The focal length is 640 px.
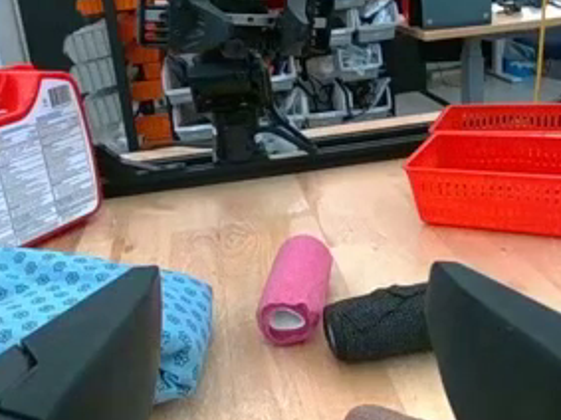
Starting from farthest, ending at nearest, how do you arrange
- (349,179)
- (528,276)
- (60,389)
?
(349,179), (528,276), (60,389)

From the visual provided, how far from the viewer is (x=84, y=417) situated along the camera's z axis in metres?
0.068

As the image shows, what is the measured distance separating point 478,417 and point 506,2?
2.760 metres

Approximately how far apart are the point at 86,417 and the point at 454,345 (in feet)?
0.179

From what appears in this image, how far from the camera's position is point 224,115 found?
0.741m

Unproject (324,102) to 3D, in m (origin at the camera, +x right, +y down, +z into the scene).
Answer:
(0.165, -0.425, 2.520)

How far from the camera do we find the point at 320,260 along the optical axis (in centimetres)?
48.6

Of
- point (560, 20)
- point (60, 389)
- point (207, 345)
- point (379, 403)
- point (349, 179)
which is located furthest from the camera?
point (560, 20)

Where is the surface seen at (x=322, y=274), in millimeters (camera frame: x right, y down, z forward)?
(29, 46, 473)

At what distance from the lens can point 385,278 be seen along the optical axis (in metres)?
0.508

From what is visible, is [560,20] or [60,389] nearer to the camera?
[60,389]

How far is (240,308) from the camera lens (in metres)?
0.486

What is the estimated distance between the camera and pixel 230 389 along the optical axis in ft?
1.301

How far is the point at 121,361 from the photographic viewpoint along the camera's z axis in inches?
3.15

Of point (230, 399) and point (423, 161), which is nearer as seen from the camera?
point (230, 399)

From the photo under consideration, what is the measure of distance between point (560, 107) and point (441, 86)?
3.534m

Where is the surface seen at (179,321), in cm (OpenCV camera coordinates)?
(-6.2, 6.8, 38.9)

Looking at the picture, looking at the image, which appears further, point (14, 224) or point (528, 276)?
point (14, 224)

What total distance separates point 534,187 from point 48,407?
51.8cm

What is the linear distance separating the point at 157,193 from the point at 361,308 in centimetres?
40.1

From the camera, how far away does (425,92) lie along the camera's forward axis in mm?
3969

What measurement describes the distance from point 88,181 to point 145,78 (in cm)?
225.6

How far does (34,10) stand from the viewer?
151.23 inches
